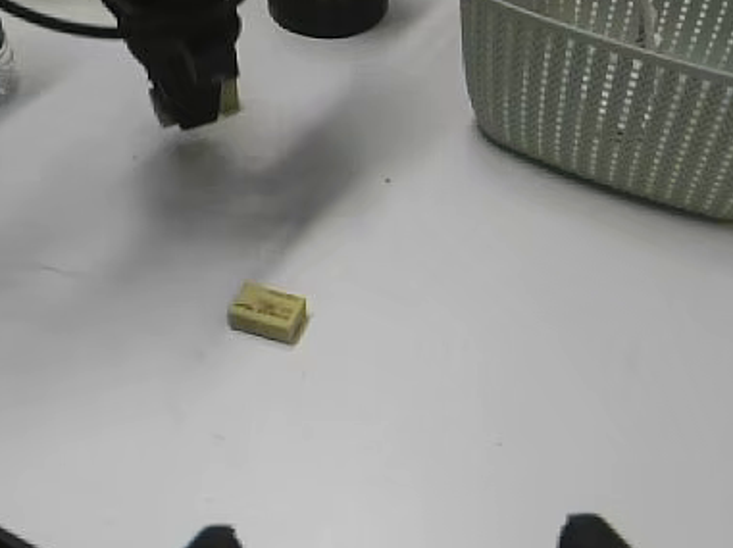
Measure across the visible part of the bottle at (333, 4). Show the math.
Real size ≈ 7.3 cm
Opposite edges: (270, 4), (387, 4)
Apparent size = 387 - 270 = 117 px
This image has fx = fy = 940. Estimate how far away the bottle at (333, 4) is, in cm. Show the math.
Distance from the camera = focal length * real size / apparent size = 940 * 7.3 / 117 = 58.6 cm
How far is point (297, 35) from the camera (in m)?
0.594
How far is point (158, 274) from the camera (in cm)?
46.4
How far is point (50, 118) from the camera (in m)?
0.536
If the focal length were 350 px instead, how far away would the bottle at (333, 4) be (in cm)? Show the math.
Distance from the camera = focal length * real size / apparent size = 350 * 7.3 / 117 = 21.8 cm
